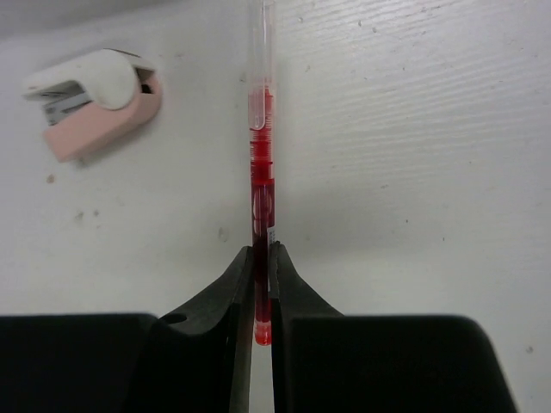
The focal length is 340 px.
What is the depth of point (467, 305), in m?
0.182
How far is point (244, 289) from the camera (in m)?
0.094
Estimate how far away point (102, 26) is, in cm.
17.1
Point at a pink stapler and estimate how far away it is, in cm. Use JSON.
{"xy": [106, 92], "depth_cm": 15.3}
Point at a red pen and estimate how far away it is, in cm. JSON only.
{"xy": [263, 33], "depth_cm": 16.1}
